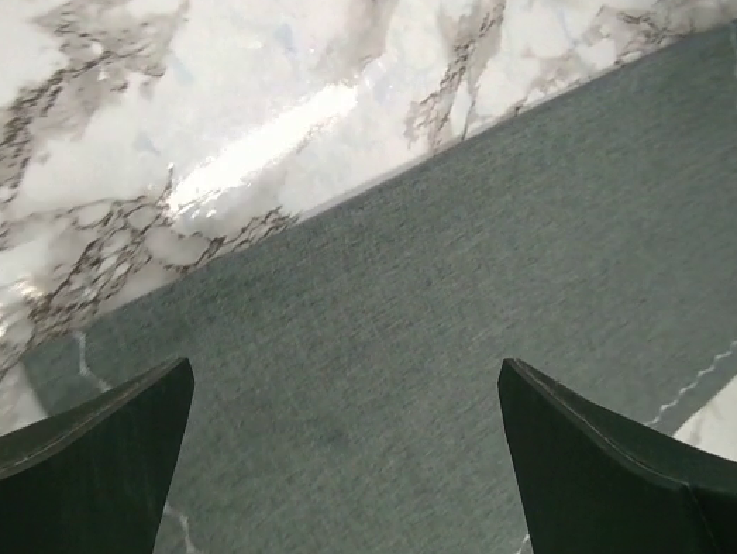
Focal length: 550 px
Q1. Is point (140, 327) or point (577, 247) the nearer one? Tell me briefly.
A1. Point (140, 327), by the look of it.

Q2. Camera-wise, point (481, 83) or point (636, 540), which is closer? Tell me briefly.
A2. Point (636, 540), it seems.

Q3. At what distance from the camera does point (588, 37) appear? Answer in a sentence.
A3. Its depth is about 34.4 centimeters.

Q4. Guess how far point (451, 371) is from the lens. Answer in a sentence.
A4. It's roughly 29.7 centimeters from the lens.

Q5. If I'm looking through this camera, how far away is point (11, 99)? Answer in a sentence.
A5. The depth is 20.6 centimeters.

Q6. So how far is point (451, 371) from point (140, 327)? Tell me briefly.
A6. Approximately 15.9 centimeters.

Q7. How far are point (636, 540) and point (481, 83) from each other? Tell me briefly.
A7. 27.3 centimeters

